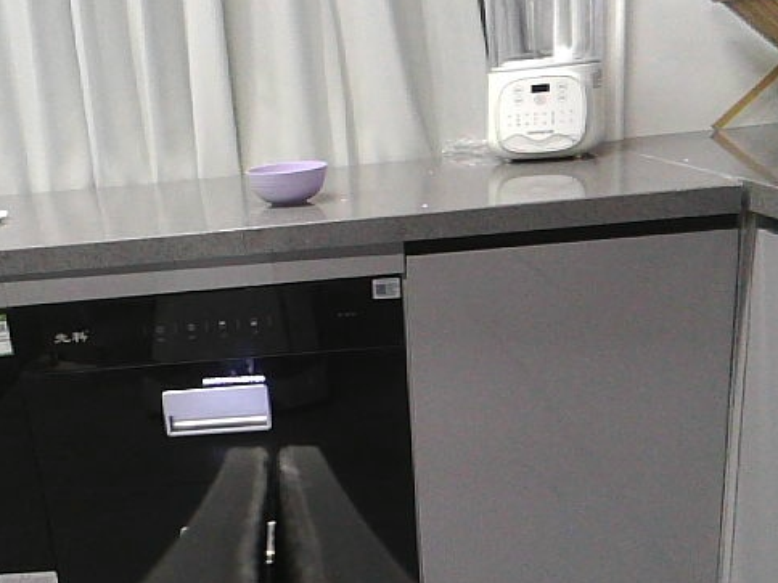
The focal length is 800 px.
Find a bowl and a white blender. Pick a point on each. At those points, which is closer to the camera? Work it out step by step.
Bowl: pixel (288, 180), depth ≈ 122.3 cm
White blender: pixel (545, 95), depth ≈ 139.8 cm
Comparison: 122.3 < 139.8
Closer to the camera: bowl
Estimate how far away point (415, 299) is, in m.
1.149
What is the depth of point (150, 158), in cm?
174.4
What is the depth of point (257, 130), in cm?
172.7
